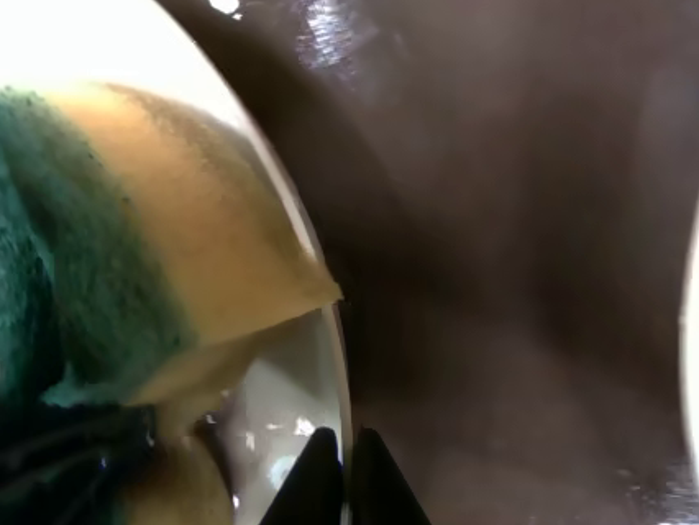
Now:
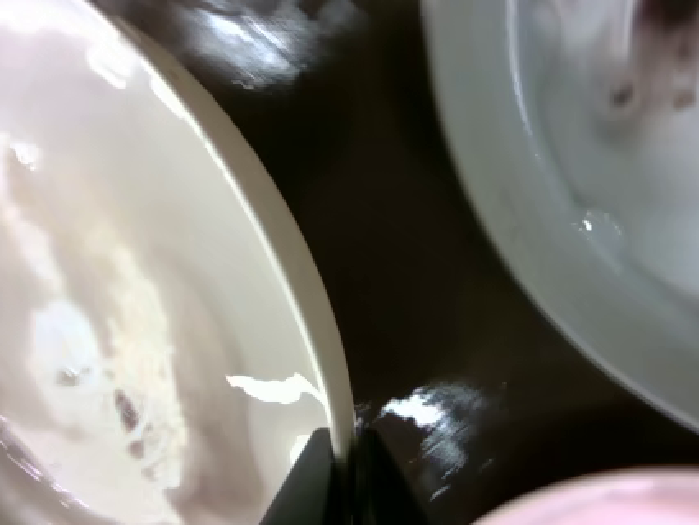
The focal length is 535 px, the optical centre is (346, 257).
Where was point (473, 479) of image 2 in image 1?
out of view
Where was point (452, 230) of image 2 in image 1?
[532, 319]
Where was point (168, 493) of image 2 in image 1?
out of view
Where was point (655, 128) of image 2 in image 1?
out of view
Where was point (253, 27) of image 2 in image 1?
out of view
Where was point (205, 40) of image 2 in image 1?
out of view
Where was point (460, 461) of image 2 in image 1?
out of view
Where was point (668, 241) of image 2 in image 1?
out of view
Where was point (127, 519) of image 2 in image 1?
out of view
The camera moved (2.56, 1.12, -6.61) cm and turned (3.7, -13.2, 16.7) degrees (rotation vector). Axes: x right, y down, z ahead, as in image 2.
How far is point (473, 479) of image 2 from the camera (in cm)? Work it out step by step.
Match in image 1: out of view, so can't triangulate
Depth ≈ 16.5 cm
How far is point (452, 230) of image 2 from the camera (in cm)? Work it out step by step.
Match in image 1: (532, 319)
Lens distortion: small
Corrected for the turn = (532, 319) rotated by (-3.7, 13.2, -16.7) degrees = (703, 281)
Disparity in x = 703 − 452 = 251 px
Pixels from centre = 703 − 346 = 357 px
Depth = (focal length × move right − pixels from centre × move ahead) / disparity = (535 × 2.56 − 357 × (-6.61)) / 251 = (1369.6 − (-2359.77)) / 251 = 3729.37 / 251 = 14.9 cm
